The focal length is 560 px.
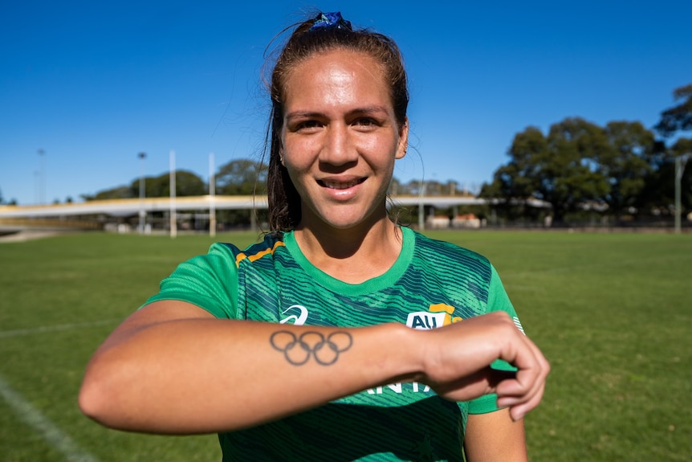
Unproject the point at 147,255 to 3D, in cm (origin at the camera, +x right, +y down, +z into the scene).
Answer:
(-960, 116, 2695)

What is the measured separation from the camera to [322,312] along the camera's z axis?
5.15 ft

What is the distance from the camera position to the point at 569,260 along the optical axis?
811 inches

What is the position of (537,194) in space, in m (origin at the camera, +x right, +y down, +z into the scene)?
(23.67, -4.57, 68.94)

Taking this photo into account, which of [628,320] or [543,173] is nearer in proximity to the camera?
[628,320]

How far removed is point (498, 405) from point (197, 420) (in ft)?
1.77

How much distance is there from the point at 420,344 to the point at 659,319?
384 inches

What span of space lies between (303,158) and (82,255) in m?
29.4

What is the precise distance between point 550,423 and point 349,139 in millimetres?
4149

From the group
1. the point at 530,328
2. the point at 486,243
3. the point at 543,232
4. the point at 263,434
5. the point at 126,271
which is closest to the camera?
the point at 263,434

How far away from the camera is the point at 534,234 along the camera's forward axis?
52.6m

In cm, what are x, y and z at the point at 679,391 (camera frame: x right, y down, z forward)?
(329, 159, 551)

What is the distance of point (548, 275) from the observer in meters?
15.6

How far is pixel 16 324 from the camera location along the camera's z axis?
9273 millimetres

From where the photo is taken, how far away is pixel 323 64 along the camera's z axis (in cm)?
152

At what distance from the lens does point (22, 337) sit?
8.19 m

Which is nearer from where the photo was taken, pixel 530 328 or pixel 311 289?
pixel 311 289

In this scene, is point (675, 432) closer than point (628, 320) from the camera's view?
Yes

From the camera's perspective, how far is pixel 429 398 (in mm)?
1541

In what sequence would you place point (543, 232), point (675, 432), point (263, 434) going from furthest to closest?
1. point (543, 232)
2. point (675, 432)
3. point (263, 434)

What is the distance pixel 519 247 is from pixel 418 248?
28.4m

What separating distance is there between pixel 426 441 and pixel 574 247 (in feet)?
96.2

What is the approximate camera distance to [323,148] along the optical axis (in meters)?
1.47
